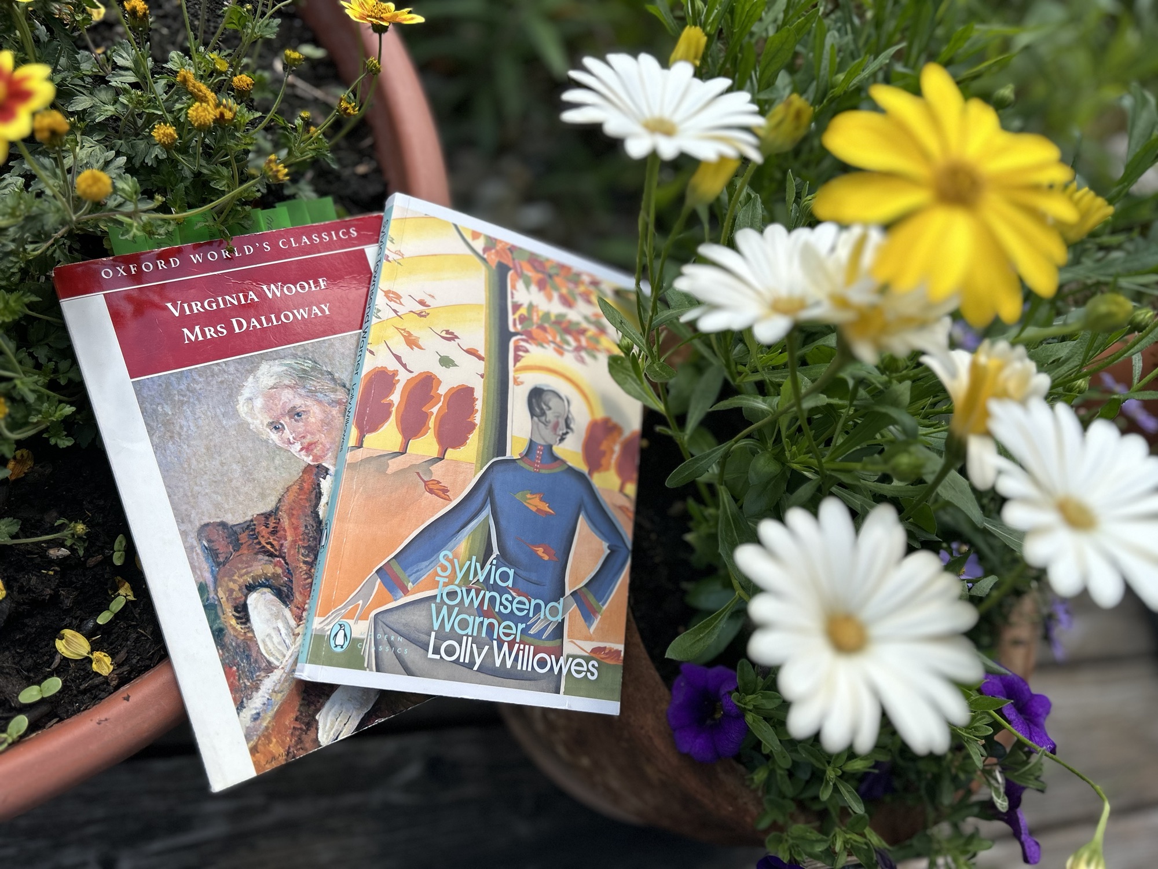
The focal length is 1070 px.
**Question:** For real, which is bigger: the small yellow flower at pixel column 952, row 196 or the book spine at pixel column 350, row 423?
**Answer:** the book spine

**Question:** Length of the book cover at pixel column 229, row 460, in inches?
**Answer:** 7.7 inches

**Question:** What distance separates the terracotta flower pot at pixel column 669, row 776 from the camera, in inches?
**Answer:** 17.1 inches

**Question:** The book spine at pixel column 350, row 423 and the terracotta flower pot at pixel column 669, row 776: distance, in inches?
**Answer:** 7.5 inches

